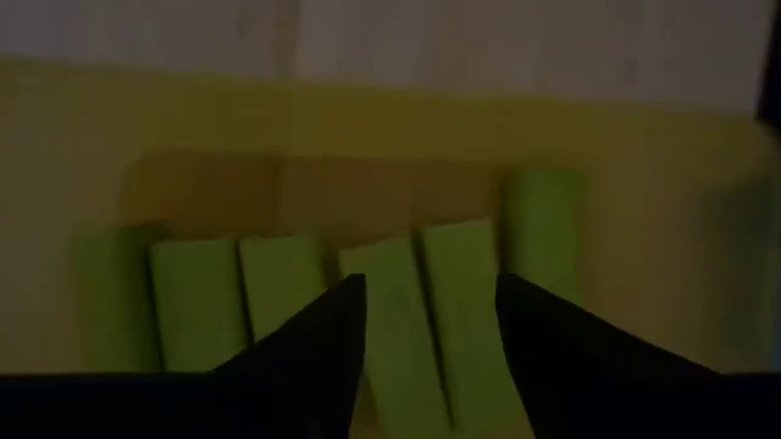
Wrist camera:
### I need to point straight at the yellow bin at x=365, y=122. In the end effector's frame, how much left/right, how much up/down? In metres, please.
0.020 m left / 0.041 m up

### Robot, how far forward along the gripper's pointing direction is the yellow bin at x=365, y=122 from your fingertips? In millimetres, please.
~48 mm

